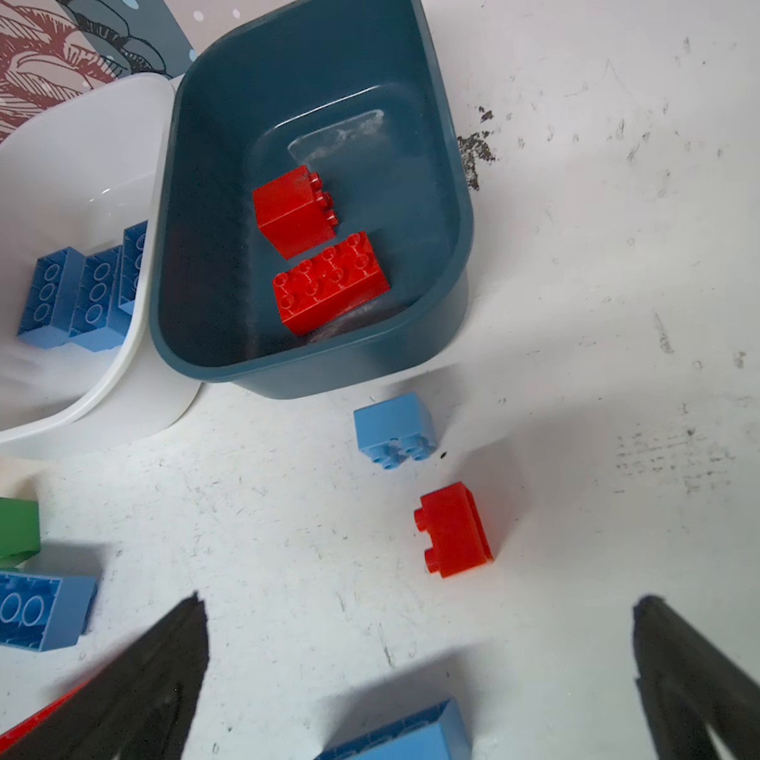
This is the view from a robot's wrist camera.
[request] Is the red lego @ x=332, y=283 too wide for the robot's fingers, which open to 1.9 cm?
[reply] yes
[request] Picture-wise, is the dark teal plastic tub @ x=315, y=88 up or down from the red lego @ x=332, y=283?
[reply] up
